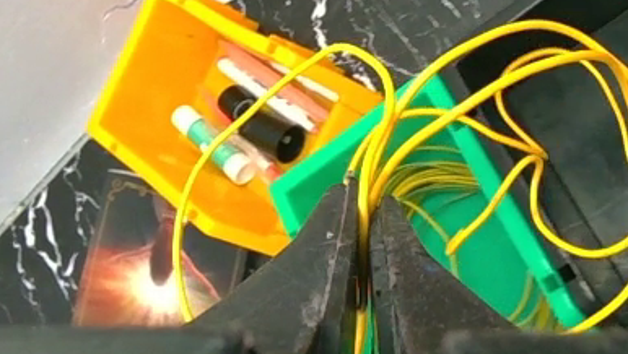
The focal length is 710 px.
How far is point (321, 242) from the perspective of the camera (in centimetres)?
10.6

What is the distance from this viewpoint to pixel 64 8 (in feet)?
1.765

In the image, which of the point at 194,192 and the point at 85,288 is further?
the point at 85,288

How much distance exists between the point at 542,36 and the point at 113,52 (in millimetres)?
374

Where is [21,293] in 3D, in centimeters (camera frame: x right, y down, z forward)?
(-25.7, 10.1, 65.8)

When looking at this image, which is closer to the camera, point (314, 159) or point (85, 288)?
point (314, 159)

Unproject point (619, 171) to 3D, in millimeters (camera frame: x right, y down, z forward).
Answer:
(166, -3, 370)

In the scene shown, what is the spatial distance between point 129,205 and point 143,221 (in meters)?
0.020

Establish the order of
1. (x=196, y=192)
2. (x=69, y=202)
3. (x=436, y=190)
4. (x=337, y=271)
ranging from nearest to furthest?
(x=337, y=271) < (x=436, y=190) < (x=196, y=192) < (x=69, y=202)

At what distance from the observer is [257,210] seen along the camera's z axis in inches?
19.04

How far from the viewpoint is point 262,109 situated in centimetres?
49.6

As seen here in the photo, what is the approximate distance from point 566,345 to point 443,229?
0.397m

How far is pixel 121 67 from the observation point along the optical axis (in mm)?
495

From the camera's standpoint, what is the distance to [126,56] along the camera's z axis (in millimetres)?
494

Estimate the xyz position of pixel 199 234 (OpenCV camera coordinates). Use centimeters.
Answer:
(-8.2, 4.1, 52.9)

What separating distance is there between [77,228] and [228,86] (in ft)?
0.691

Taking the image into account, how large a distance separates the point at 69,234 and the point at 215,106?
19.5cm

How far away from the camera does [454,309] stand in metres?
0.083

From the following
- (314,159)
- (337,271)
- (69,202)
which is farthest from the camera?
(69,202)

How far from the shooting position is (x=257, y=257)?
50.9 cm

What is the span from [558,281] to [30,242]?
0.502 m

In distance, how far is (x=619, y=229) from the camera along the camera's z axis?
369 millimetres

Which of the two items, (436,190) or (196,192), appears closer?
(436,190)
